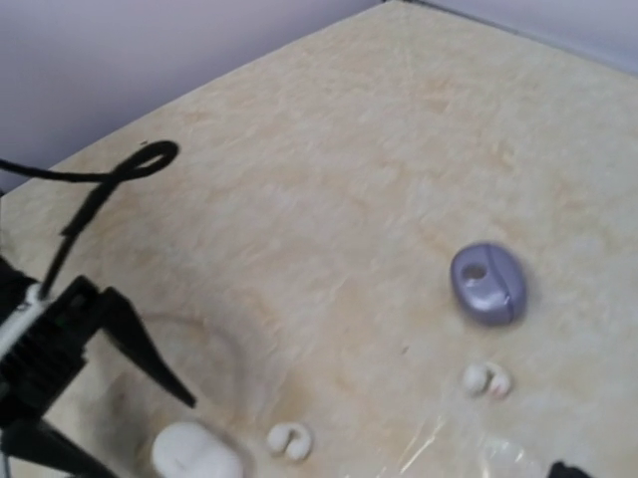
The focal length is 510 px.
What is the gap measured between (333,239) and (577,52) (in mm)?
405

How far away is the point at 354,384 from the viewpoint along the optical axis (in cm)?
32.3

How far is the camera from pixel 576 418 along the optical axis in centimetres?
26.5

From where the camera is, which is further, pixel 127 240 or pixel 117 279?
pixel 127 240

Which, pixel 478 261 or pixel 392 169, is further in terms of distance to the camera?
pixel 392 169

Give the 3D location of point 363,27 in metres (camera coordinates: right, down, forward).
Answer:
(0.076, -0.327, 0.748)

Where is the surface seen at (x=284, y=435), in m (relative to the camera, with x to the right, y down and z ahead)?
(-0.018, 0.120, 0.298)

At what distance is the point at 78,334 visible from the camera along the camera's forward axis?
27.4 cm

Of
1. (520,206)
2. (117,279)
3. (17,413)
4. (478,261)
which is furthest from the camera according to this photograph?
(117,279)

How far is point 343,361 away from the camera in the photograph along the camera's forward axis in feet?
1.106

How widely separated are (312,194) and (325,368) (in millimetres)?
190

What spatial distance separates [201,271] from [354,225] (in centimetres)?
13.9

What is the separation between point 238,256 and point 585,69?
0.433 meters

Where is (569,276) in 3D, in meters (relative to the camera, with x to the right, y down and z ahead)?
(0.180, 0.026, 0.336)

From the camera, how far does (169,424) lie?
0.335 metres

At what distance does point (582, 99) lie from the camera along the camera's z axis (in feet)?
1.571

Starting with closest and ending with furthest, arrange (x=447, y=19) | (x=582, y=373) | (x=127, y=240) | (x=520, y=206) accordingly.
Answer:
1. (x=582, y=373)
2. (x=520, y=206)
3. (x=127, y=240)
4. (x=447, y=19)

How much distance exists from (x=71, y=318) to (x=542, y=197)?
36.0 cm

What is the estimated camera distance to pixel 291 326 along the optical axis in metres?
0.371

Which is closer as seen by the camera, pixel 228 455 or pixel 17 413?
pixel 17 413

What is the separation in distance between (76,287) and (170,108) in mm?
492

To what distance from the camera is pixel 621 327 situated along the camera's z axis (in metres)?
0.297

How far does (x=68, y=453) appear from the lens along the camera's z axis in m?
0.257
